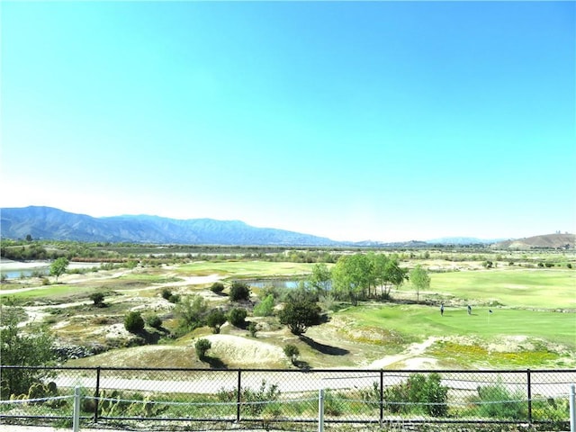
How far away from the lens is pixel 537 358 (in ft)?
71.8

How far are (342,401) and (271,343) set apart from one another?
49.4 feet

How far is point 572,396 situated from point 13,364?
1804cm

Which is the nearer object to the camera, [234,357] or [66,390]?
[66,390]

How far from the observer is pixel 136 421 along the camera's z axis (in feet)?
27.5

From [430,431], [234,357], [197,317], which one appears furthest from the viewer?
[197,317]

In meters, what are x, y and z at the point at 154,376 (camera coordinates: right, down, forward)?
(-7.55, 9.07, 19.30)

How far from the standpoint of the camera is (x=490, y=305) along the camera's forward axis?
4388 cm

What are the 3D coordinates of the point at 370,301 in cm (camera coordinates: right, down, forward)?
(1264, 1306, 5247)

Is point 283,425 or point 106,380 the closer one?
point 283,425

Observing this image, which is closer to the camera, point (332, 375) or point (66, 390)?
point (66, 390)

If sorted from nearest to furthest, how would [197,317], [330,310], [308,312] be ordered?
1. [308,312]
2. [197,317]
3. [330,310]

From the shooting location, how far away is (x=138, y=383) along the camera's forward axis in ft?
56.6

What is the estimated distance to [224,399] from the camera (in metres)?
13.5

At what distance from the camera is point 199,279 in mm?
73000

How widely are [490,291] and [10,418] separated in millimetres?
63918

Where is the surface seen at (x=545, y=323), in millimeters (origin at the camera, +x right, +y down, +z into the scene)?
(22974, 9582, 30453)

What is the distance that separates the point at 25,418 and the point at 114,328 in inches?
1061

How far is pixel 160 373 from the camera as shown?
20281mm

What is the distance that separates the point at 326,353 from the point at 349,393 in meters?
10.5

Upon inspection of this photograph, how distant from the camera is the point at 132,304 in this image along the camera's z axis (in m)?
44.8

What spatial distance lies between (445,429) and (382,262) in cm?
4747

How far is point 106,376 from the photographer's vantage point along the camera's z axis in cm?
1878
